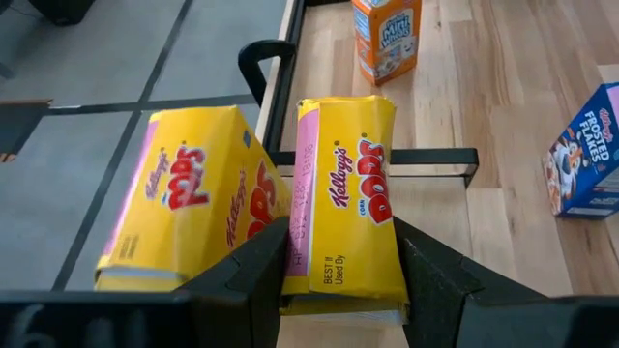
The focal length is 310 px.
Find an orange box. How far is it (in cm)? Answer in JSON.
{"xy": [388, 18], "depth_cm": 37.8}
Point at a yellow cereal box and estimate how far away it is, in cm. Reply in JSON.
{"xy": [207, 193], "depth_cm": 11.0}
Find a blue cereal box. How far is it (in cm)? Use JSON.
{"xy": [581, 160], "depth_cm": 27.8}
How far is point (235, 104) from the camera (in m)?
1.783
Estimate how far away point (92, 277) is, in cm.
143.7
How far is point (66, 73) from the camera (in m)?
2.359
